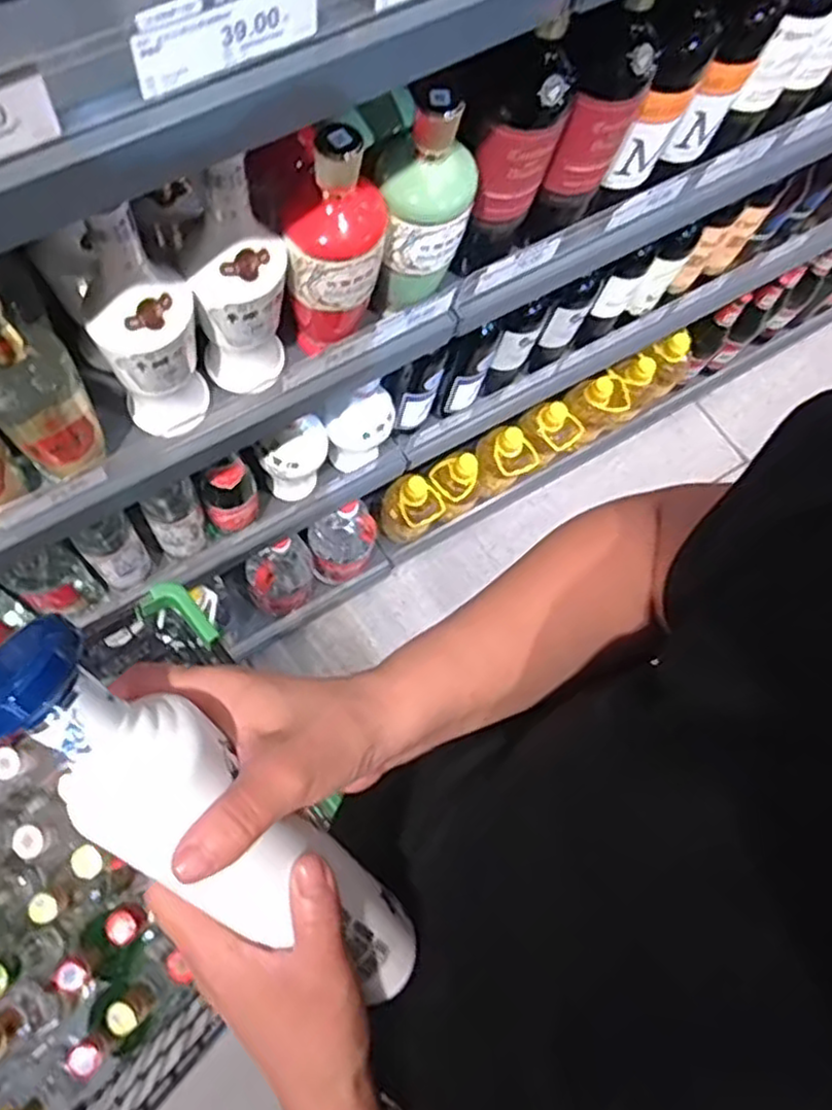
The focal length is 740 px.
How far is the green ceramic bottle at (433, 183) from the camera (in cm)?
62.5
